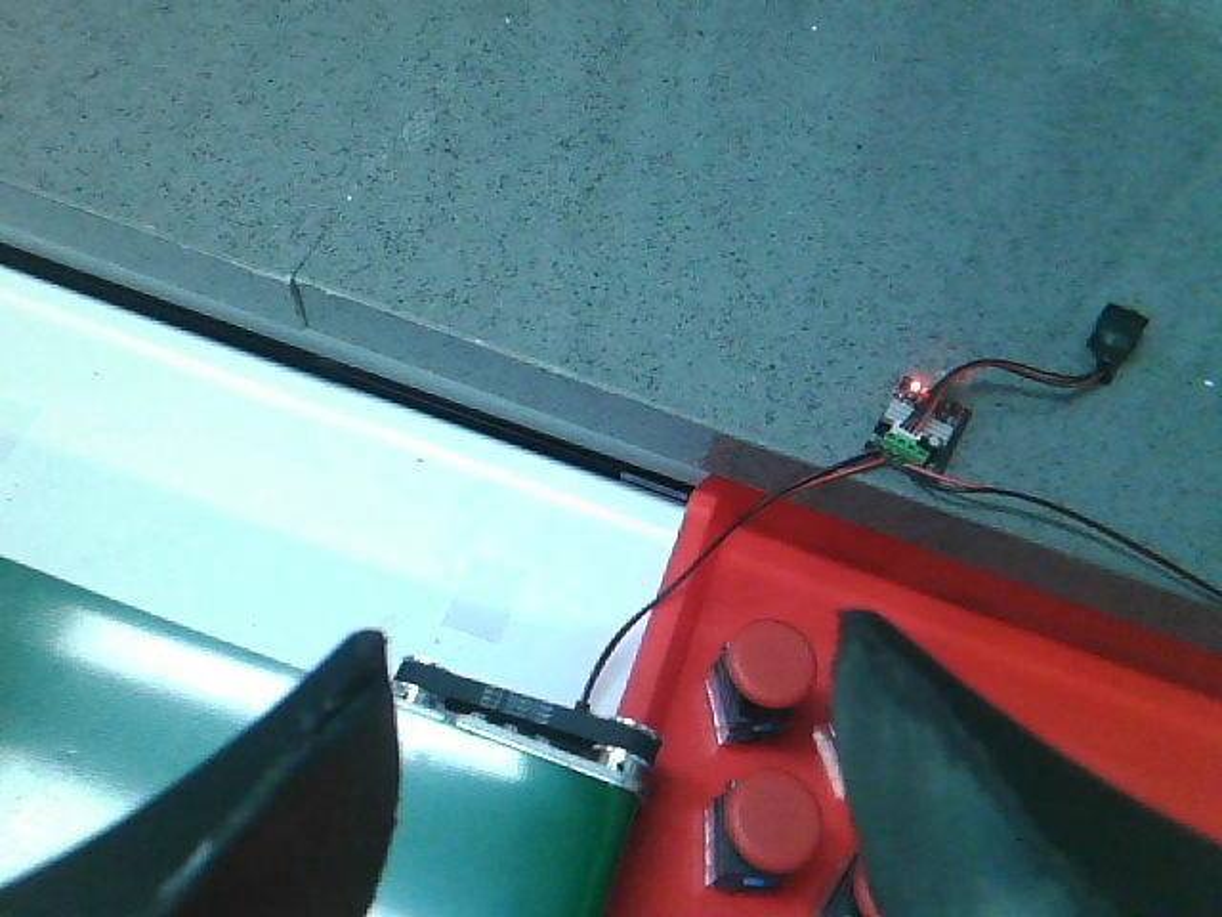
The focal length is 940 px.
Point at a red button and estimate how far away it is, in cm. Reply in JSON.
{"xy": [770, 658], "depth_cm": 39.2}
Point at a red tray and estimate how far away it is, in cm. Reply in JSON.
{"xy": [1121, 696], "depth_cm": 47.9}
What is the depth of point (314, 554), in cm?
48.2
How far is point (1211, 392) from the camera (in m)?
0.472
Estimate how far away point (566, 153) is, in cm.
51.7
